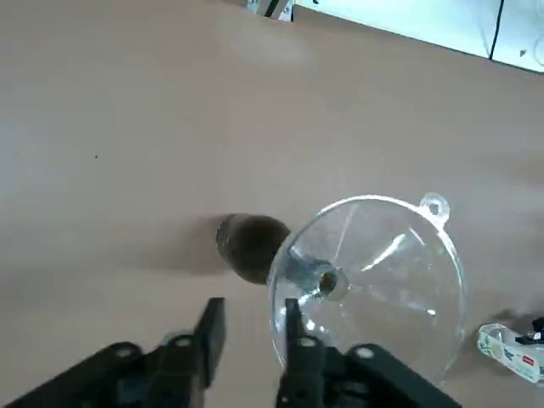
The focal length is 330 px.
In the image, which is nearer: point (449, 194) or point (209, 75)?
point (209, 75)

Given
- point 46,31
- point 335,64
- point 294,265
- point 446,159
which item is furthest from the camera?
point 446,159

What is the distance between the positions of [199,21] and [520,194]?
0.725 metres

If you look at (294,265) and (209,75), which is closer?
(294,265)

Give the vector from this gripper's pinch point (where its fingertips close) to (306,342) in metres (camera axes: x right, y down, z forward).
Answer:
(0.019, -0.006, -0.048)

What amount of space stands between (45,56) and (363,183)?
523 millimetres

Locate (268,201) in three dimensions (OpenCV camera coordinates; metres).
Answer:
(-0.009, -0.011, 0.543)

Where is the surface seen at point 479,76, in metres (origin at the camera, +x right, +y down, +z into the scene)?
(0.423, -0.271, 0.670)

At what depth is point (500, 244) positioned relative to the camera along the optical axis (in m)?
0.689

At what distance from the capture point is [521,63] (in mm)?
703

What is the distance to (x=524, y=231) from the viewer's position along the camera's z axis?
0.709 meters

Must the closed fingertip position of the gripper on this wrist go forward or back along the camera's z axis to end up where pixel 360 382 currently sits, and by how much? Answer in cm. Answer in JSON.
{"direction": "back", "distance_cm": 5.9}

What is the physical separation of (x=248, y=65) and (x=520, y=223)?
0.654 metres

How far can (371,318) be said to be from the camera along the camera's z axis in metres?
0.160

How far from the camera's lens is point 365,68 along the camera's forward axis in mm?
593

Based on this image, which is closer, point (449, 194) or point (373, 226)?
point (373, 226)

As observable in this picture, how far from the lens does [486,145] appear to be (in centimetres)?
67.7

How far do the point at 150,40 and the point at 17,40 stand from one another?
0.168 meters

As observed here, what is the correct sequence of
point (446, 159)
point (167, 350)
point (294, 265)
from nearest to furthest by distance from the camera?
point (167, 350) → point (294, 265) → point (446, 159)

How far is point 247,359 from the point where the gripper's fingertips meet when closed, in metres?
0.426

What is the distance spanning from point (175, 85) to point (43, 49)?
0.177 m

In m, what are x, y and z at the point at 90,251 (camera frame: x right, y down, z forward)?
(-0.261, 0.061, 0.467)

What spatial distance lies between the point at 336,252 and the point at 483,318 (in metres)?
0.691

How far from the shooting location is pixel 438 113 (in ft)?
2.102

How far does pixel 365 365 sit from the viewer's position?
0.318 ft

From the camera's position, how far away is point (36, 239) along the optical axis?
448 millimetres

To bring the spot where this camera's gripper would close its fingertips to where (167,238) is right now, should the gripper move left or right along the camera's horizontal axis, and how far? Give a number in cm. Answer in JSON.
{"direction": "left", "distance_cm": 15.1}
